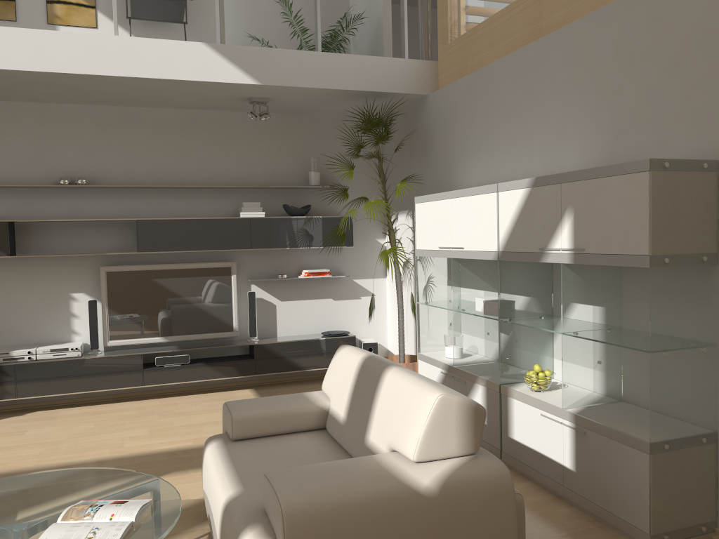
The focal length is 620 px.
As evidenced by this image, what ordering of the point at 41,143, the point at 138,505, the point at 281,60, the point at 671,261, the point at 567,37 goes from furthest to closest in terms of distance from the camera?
the point at 41,143, the point at 281,60, the point at 567,37, the point at 671,261, the point at 138,505

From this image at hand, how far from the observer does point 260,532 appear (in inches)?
86.6

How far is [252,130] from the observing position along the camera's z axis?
241 inches

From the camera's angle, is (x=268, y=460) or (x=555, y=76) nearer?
(x=268, y=460)

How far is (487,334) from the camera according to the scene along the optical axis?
179 inches

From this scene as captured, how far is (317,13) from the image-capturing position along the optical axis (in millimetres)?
5225

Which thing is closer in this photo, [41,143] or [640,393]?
[640,393]

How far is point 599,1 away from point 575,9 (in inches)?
8.5

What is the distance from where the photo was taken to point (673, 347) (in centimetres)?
278

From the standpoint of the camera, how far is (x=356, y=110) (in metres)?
5.65

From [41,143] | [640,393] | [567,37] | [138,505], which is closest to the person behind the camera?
[138,505]

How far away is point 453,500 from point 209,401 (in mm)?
3768

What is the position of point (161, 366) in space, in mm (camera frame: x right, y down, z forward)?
(-1804, 887, 5682)

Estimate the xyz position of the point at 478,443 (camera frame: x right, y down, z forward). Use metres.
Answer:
(0.47, 0.69, 2.45)

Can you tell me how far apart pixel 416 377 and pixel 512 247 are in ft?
4.58

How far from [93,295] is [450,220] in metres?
3.38

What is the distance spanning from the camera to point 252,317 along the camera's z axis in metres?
6.07

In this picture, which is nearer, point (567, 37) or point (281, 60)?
point (567, 37)

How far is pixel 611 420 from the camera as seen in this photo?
3.12 m

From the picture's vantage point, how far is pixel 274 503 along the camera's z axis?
7.06 feet

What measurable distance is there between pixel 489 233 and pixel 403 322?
1956 mm

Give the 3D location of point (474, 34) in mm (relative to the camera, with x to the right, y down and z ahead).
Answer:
(916, -1875, 4971)

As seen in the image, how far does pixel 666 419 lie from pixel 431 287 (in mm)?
2460
